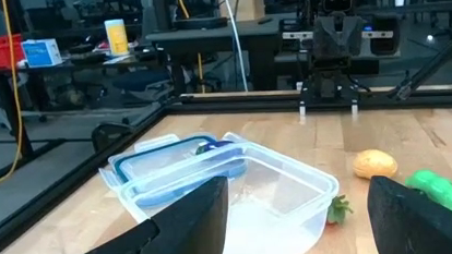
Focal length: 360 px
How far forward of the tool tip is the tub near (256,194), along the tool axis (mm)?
297 mm
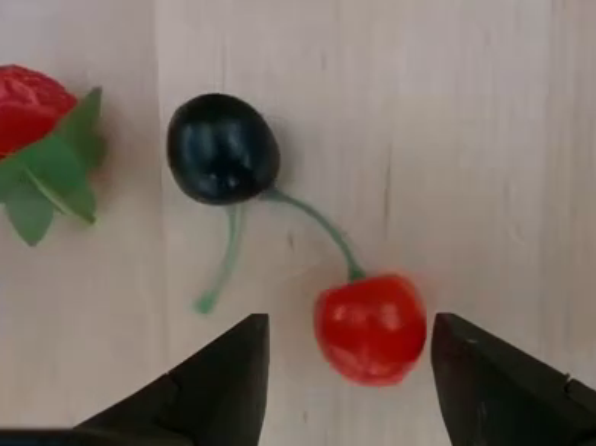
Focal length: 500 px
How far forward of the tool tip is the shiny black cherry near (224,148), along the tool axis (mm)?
7 mm
